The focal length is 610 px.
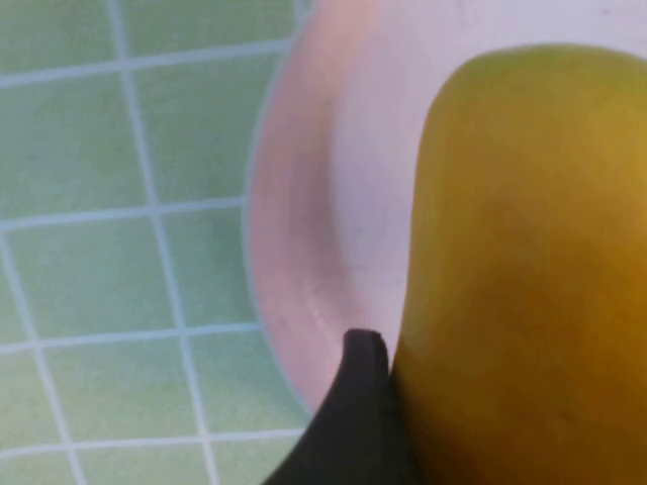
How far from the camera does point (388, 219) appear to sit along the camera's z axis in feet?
0.559

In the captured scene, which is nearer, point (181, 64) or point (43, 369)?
point (181, 64)

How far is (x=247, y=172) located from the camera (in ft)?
0.569

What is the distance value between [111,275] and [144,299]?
12 mm

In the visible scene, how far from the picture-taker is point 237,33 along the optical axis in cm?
16.2

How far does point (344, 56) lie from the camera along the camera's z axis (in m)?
0.154

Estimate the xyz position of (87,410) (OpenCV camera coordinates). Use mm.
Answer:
(-78, 54, 207)

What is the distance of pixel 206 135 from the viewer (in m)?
0.172

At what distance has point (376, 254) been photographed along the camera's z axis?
0.174 m

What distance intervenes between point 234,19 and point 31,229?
8.9 cm

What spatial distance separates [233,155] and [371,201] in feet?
0.135

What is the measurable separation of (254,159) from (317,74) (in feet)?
0.089

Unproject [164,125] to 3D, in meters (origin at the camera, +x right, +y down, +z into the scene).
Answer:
(-0.044, -0.035, 0.172)

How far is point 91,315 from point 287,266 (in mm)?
71

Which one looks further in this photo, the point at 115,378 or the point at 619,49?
the point at 115,378

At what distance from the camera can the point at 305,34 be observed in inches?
6.05

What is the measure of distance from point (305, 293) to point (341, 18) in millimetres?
73

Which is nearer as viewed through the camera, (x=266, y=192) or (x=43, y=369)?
(x=266, y=192)

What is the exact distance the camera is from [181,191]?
0.178 metres

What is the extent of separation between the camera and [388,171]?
166 millimetres

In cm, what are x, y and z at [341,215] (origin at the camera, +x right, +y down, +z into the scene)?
(0.6, -1.0, 17.1)
